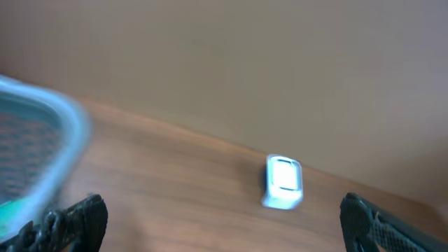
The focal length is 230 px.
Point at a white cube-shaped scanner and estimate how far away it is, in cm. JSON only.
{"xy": [283, 195], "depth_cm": 59.0}
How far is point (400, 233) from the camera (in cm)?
6.7
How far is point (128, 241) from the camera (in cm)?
44.5
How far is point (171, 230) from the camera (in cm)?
48.8
